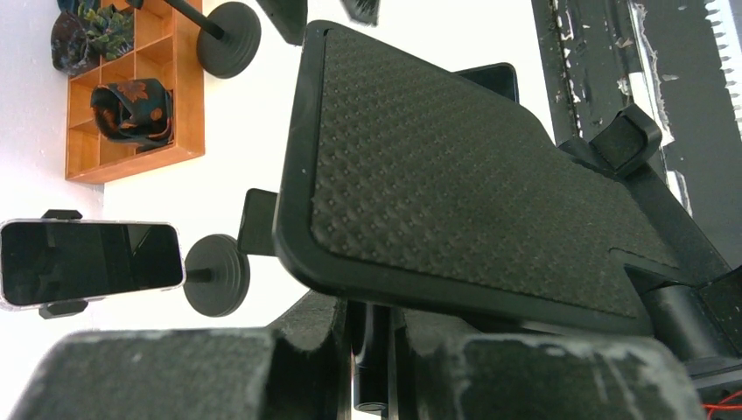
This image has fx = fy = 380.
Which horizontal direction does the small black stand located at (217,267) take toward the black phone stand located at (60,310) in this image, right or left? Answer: left
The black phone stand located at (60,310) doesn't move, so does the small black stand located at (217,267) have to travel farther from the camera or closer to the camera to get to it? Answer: closer
